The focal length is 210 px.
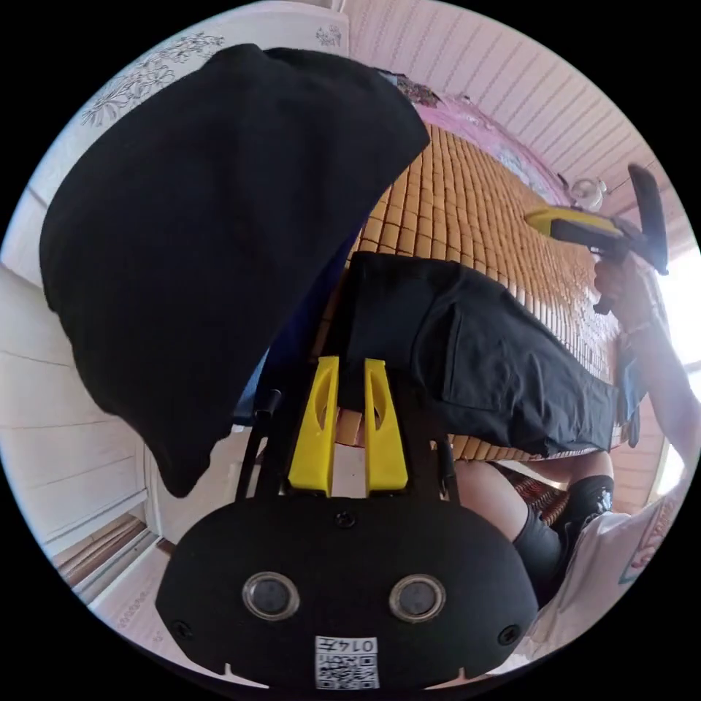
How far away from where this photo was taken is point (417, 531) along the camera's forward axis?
41 mm

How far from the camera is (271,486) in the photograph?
5.6 centimetres

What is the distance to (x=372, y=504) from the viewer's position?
0.160 ft

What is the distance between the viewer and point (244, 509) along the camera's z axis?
4.5cm

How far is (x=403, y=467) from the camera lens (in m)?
0.065

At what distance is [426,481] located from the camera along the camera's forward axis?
60 mm

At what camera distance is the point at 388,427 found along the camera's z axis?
7.9cm

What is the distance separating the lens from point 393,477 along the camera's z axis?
0.203 feet

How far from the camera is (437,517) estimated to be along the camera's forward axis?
44 mm
